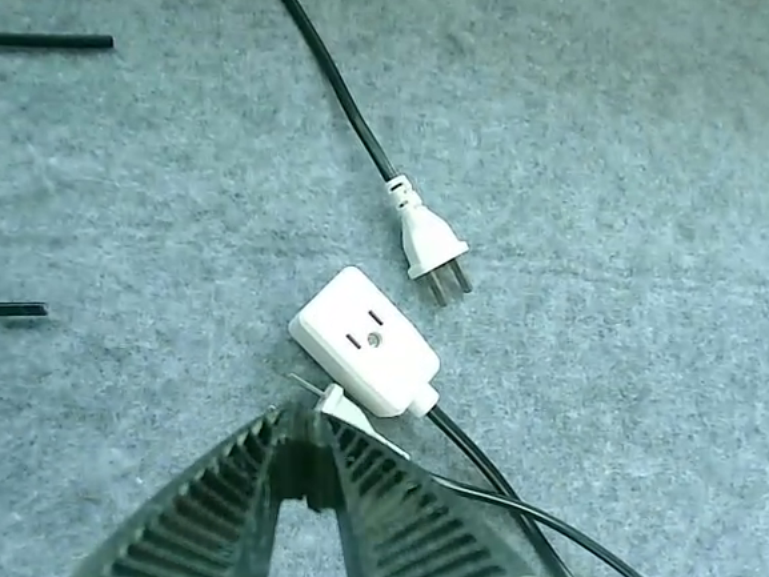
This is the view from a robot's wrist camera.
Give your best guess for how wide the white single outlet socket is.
3.2 centimeters
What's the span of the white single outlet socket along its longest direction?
5.6 centimeters
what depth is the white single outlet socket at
20.5 centimeters
